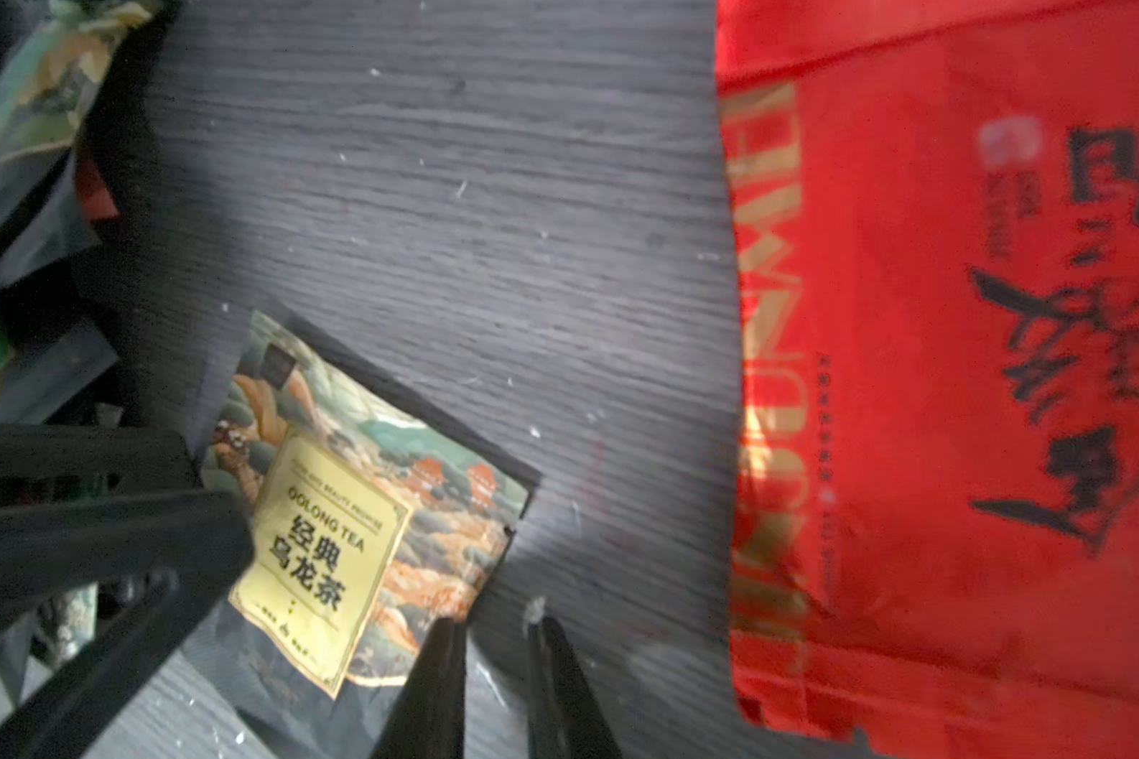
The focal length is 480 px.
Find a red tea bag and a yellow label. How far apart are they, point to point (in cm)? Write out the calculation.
Red tea bag: at (961, 342), depth: about 6.2 cm
Yellow label: at (326, 527), depth: about 11.2 cm
Offset in the image plane: about 10.7 cm
Depth offset = 11.2 - 6.2 = 5.0 cm
Total distance = sqrt(offset in the image plane^2 + depth offset^2) = sqrt(10.7^2 + 5.0^2) = 11.8 cm
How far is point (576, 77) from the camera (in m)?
0.093
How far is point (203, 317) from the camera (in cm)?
13.0
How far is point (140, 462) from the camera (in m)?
0.115
